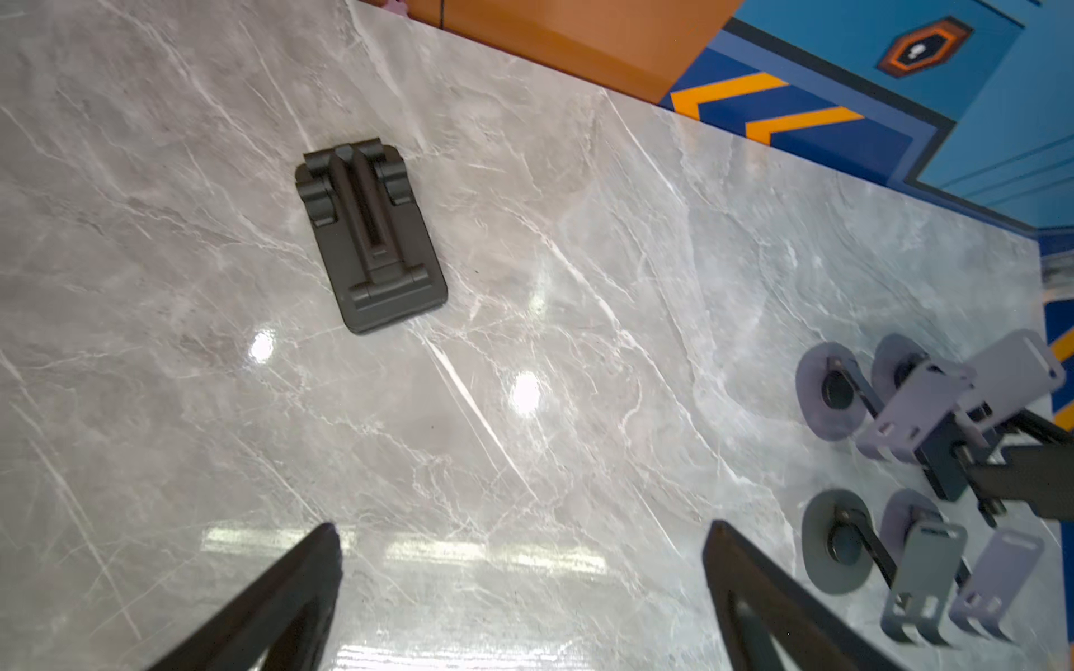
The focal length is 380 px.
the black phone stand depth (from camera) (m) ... 0.234
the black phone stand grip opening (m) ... 0.066
